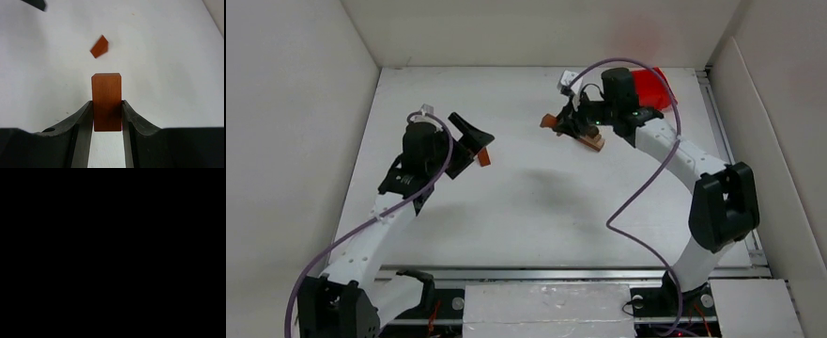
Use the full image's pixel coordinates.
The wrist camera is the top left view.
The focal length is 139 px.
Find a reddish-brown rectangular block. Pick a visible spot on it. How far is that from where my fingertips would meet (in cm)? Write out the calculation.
Where the fingertips would meet: at (107, 102), depth ~ 14.9 cm
Reddish-brown rectangular block: at (106, 101), depth ~ 14.1 cm
Forward = object depth - fingertip depth = 14.1 - 14.9 = -0.8 cm
Right of the fingertips ~ -0.1 cm
Down from the fingertips ~ -0.2 cm
Total distance = sqrt(forward**2 + right**2 + down**2) = sqrt((-0.8)**2 + (-0.1)**2 + (-0.2)**2) = 0.8 cm
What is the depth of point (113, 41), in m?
0.388
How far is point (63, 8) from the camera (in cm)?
41.1
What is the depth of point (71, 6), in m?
0.415
